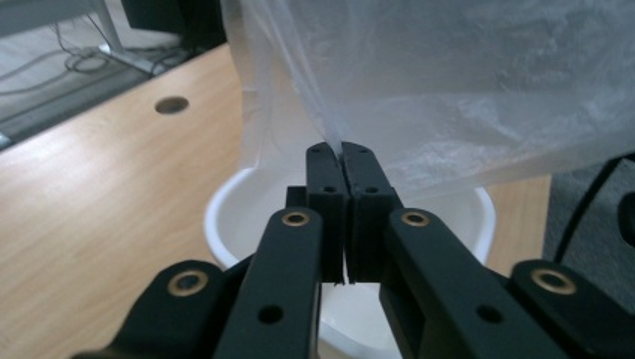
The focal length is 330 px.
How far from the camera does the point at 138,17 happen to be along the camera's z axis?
1783 mm

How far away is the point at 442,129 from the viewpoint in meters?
0.163

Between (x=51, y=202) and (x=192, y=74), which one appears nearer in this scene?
(x=51, y=202)

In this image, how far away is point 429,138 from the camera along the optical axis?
163 millimetres

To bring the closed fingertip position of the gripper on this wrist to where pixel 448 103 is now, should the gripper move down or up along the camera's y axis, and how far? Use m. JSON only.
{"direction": "up", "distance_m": 0.033}

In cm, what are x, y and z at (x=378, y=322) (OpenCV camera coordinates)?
(5.2, 12.3, 27.9)

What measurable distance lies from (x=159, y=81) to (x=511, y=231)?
552mm

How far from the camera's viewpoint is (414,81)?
0.515ft

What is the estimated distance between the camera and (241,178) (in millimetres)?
174

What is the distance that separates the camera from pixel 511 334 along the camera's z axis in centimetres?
4.5

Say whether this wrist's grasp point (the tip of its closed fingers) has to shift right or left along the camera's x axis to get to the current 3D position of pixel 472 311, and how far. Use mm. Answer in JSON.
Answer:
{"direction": "right", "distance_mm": 19}

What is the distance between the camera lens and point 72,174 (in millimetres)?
379

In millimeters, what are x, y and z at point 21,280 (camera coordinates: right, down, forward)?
(-263, 90, 287)

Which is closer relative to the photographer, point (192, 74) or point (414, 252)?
point (414, 252)

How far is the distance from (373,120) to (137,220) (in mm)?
290

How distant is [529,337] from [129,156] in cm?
45.1

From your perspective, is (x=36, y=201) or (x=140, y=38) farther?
(x=140, y=38)

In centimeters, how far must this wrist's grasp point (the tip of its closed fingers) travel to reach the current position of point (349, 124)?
5.4

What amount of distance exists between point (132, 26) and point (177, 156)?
189.4 centimetres

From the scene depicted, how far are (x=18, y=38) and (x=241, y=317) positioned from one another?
8.932 ft

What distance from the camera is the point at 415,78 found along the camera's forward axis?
0.156 metres

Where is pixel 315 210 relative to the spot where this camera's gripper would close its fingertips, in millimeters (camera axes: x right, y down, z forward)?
(-5, 13, -22)

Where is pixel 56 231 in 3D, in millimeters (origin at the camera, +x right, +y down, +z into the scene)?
(-263, 52, 324)

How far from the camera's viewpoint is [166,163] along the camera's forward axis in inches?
15.78

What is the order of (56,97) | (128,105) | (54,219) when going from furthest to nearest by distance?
(56,97)
(128,105)
(54,219)

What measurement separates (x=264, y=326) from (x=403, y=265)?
0.032 metres

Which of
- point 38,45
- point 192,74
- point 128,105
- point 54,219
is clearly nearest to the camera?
point 54,219
